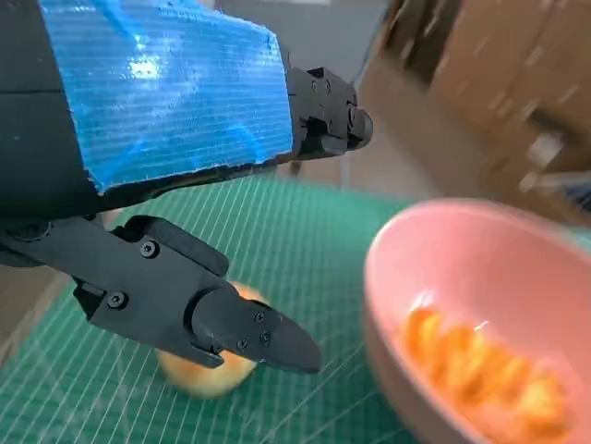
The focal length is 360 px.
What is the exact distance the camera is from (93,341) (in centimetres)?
26.3

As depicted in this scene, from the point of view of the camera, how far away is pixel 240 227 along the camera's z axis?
0.380 metres

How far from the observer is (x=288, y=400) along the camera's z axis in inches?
9.96

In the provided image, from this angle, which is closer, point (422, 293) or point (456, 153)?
point (422, 293)

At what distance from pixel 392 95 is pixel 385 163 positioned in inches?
38.33

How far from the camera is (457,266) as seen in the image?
0.297 meters

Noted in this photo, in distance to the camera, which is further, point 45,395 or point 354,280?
point 354,280

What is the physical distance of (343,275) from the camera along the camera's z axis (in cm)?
35.0

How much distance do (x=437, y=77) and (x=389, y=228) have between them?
2.517 meters

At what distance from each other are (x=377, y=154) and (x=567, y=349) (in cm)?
168.1

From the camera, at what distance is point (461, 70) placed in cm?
217.6

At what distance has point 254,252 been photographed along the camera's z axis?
35.5cm

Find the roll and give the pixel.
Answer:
[208, 375]

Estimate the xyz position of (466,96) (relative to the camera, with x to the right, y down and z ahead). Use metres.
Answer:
(1.027, -0.759, 2.140)

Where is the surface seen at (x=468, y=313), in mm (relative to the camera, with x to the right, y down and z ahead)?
(145, 74, 300)

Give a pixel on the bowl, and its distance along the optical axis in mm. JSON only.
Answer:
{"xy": [489, 278], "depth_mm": 293}

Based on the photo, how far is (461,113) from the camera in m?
2.193

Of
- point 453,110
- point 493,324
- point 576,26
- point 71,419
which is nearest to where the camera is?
point 71,419

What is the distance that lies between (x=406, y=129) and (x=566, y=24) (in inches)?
32.78
